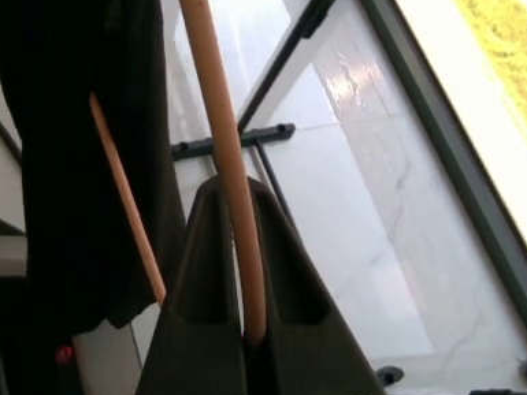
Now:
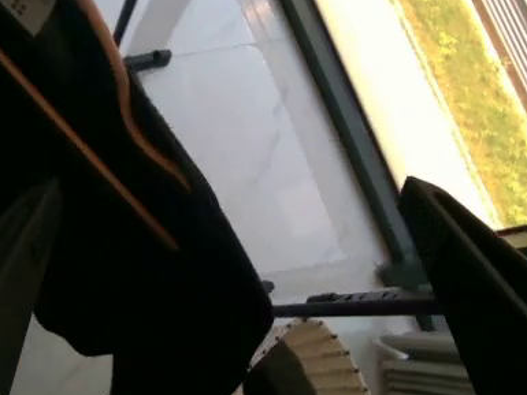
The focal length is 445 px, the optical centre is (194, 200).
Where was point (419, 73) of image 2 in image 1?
[526, 150]
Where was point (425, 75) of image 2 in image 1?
out of view
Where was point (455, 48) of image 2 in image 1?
out of view
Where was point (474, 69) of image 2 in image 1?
out of view
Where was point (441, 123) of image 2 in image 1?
out of view
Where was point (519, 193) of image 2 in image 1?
out of view
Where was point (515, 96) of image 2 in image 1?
out of view
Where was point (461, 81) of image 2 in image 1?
out of view
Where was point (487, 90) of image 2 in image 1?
out of view
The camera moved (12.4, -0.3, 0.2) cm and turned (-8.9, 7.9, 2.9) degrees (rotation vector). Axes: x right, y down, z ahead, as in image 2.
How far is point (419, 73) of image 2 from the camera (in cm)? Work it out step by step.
Match in image 1: (526, 150)
Lens distortion: too large to triangulate
Depth by eye ≈ 207.1 cm
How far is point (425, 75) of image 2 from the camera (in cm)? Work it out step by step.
Match in image 1: out of view, so can't triangulate
Depth by eye ≈ 206.5 cm
